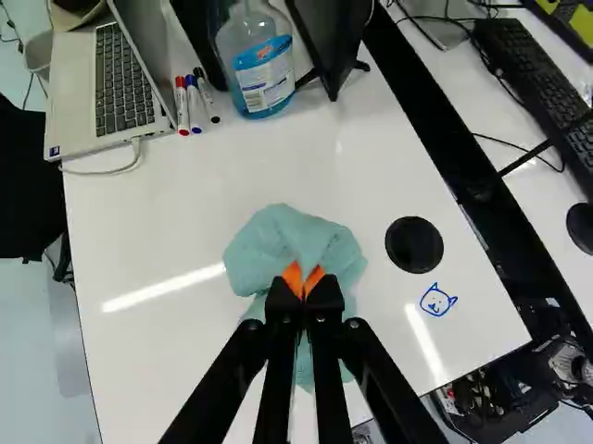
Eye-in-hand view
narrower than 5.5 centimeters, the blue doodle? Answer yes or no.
Yes.
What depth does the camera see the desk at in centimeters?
Its depth is about 35.1 centimeters.
